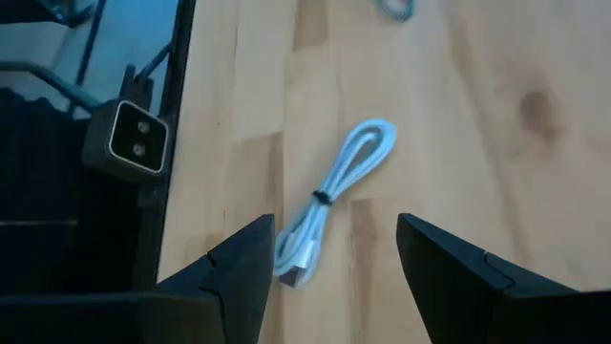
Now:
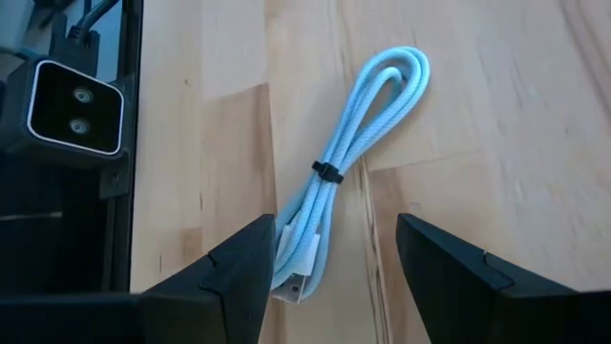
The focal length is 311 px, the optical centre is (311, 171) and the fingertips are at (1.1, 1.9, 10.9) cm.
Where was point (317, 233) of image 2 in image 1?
[312, 240]
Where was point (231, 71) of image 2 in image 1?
[255, 120]
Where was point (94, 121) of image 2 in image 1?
[147, 147]
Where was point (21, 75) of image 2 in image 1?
[105, 110]
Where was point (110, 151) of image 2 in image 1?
[155, 170]
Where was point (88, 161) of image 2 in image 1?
[137, 176]
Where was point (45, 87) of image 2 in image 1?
[121, 120]
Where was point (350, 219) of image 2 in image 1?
[335, 233]
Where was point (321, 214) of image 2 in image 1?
[316, 227]
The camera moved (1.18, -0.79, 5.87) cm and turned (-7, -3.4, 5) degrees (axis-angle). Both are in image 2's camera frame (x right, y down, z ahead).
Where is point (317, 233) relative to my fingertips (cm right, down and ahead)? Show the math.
In image 1: (312, 240)
Lens distortion: small
Corrected for the turn = (312, 240) rotated by (7, 3.4, -5) degrees = (335, 200)
Disparity in y = 200 - 233 = -33 px
Pixels from centre = 200 - 171 = 29 px
Depth = (focal length * move down - pixels from centre * move ahead) / disparity = (311 * (-0.79) - 29 * 5.87) / (-33) = (-245.69 - 170.23) / (-33) = -415.92 / (-33) = 12.6 cm
Right of the camera = (x - centre x) * depth / focal length = (317 - 311) * 12.6 / 311 = 0.2 cm
Down from the camera = (y - centre y) * depth / focal length = (233 - 171) * 12.6 / 311 = 2.5 cm
From the fingertips = (right, down, depth) - fingertips = (0.2, 2.5, 12.6) - (1.1, 1.9, 10.9) = (-0.9, 0.6, 1.7) cm
Would closing now pinch that exact spot? maybe
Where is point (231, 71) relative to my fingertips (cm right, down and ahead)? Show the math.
In image 1: (255, 120)
Lens distortion: small
Corrected for the turn = (255, 120) rotated by (7, 3.4, -5) degrees = (267, 85)
Disparity in x = 267 - 231 = 36 px
Pixels from centre = 267 - 311 = -44 px
Depth = (focal length * move right - pixels from centre * move ahead) / disparity = (311 * 1.18 - (-44) * 5.87) / 36 = (366.98 - (-258.28)) / 36 = 625.26 / 36 = 17.4 cm
Right of the camera = (x - centre x) * depth / focal length = (231 - 311) * 17.4 / 311 = -4.5 cm
Down from the camera = (y - centre y) * depth / focal length = (71 - 171) * 17.4 / 311 = -5.6 cm
From the fingertips = (right, down, depth) - fingertips = (-4.5, -5.6, 17.4) - (1.1, 1.9, 10.9) = (-5.6, -7.5, 6.5) cm
Would closing now pinch that exact spot? no
